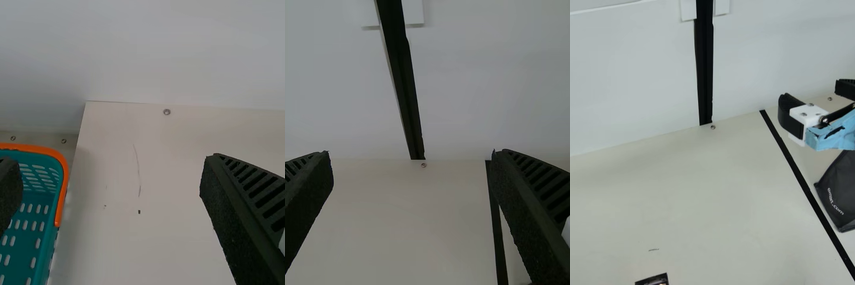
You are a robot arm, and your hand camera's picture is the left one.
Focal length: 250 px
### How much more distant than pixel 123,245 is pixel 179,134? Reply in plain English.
10 cm behind.

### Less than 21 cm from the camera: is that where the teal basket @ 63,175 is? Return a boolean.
false

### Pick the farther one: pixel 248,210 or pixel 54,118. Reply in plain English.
Pixel 54,118, I'd say.

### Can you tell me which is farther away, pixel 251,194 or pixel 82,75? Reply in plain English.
I think pixel 82,75.

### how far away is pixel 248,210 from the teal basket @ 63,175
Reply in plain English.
Best guess: 33 cm.

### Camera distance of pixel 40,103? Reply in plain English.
About 54 cm.

